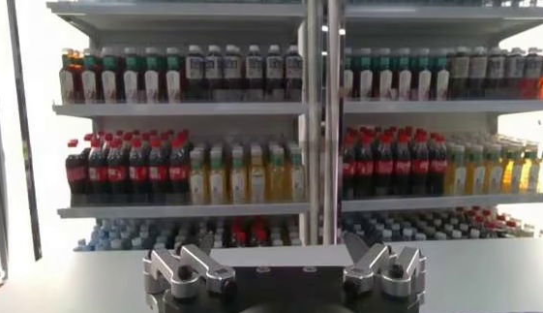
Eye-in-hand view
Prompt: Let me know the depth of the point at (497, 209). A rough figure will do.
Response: about 1.5 m

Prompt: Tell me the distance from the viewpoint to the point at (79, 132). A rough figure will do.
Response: about 1.5 m

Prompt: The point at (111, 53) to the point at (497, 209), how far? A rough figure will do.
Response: about 1.7 m

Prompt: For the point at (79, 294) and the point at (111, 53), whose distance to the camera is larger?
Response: the point at (111, 53)

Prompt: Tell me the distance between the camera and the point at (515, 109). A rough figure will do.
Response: about 1.2 m

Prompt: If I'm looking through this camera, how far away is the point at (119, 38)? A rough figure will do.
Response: about 1.4 m

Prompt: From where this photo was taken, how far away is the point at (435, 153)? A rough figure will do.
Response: about 1.2 m

